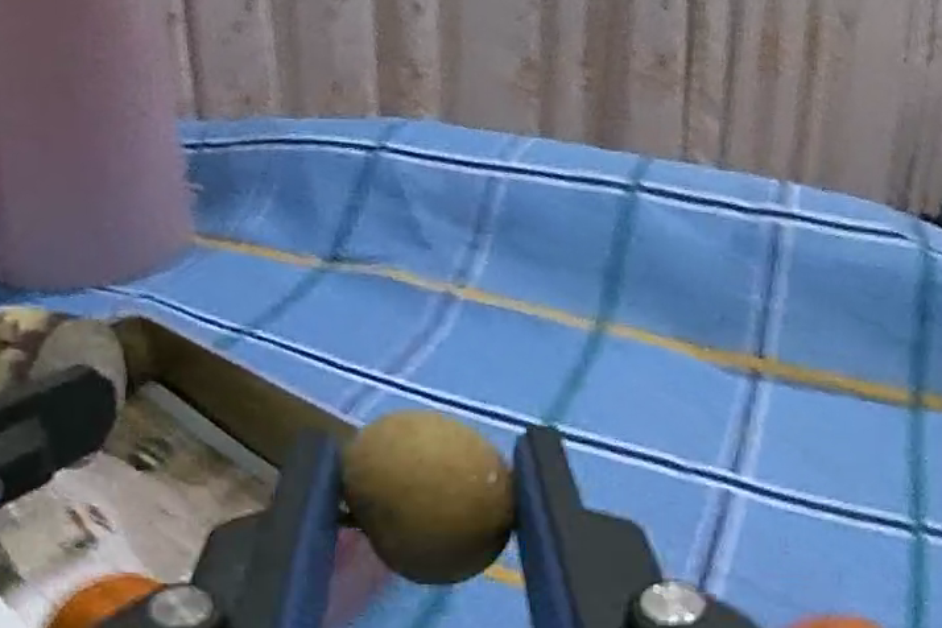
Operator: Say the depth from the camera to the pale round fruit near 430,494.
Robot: ~10.8 cm
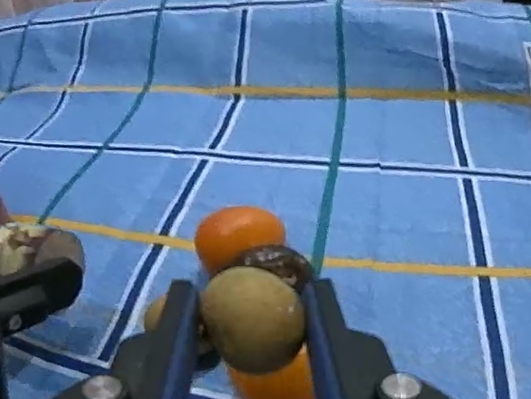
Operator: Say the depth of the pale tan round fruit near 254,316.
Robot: ~10.9 cm
